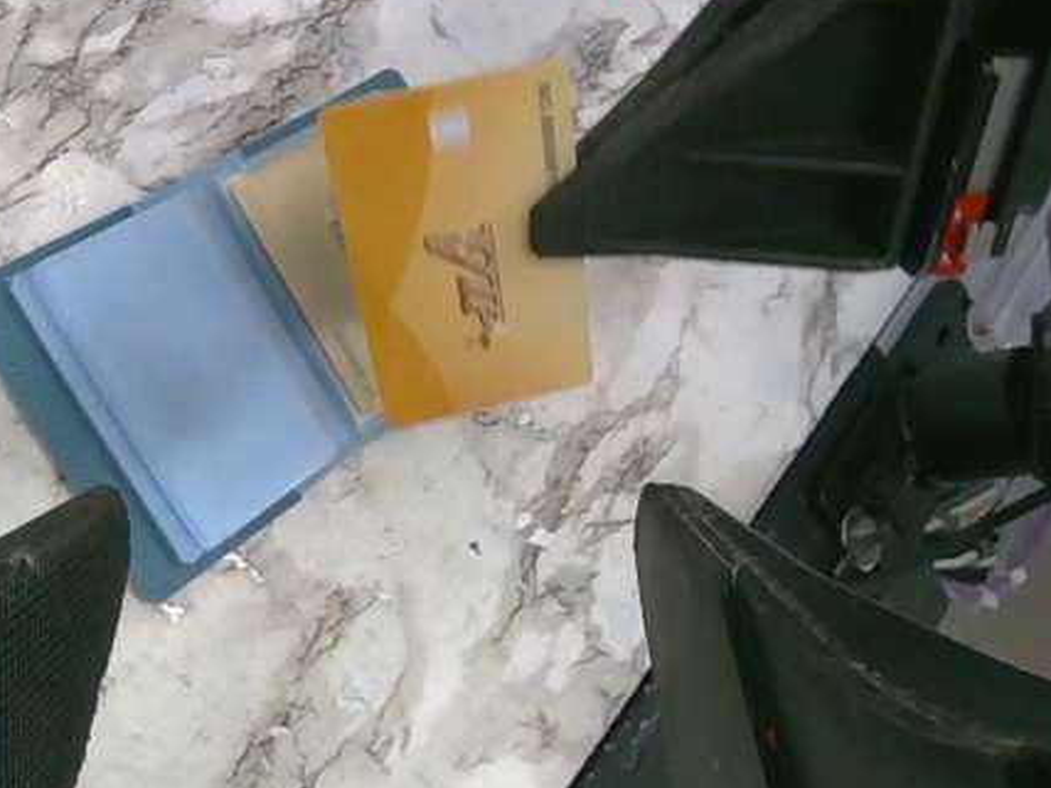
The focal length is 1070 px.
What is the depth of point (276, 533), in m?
0.333
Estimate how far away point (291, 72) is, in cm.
36.5
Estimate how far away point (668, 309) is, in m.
0.460
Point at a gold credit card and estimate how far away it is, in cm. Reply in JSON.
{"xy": [449, 153], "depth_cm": 22.9}
